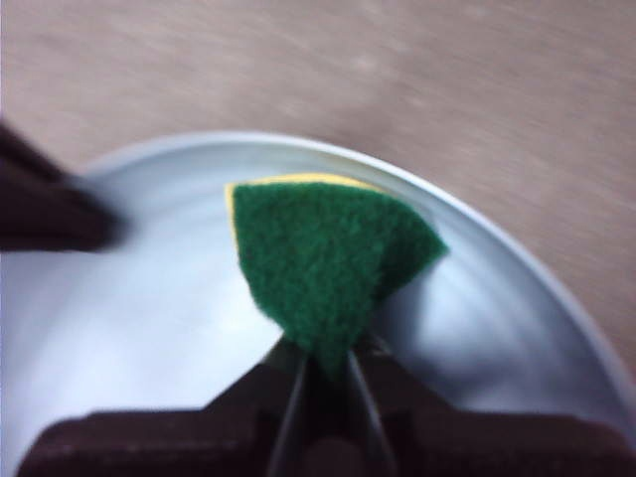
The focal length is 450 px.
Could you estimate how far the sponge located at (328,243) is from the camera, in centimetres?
11.0 centimetres

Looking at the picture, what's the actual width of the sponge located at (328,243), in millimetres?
47 millimetres

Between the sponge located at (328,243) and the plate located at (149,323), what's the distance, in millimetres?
102 millimetres

